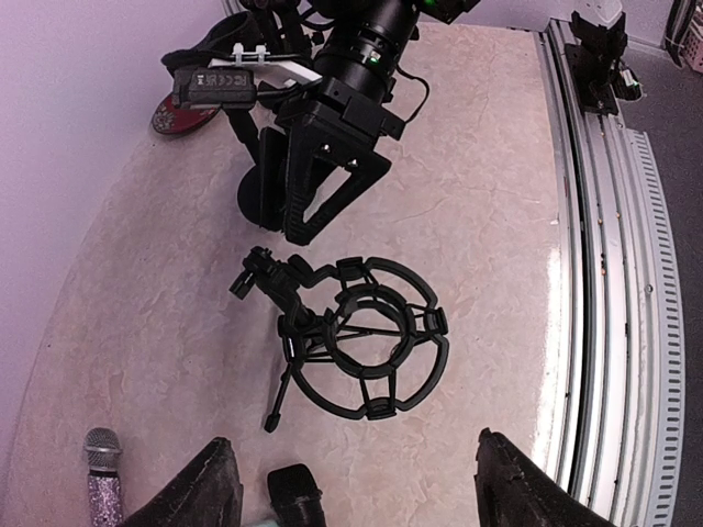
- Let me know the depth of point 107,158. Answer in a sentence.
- The camera is 56.1 centimetres from point 107,158.
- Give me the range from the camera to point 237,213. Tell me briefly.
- About 50.7 centimetres from the camera.
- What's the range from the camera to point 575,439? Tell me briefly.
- Roughly 32.1 centimetres.
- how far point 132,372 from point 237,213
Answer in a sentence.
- It comes to 25.4 centimetres.
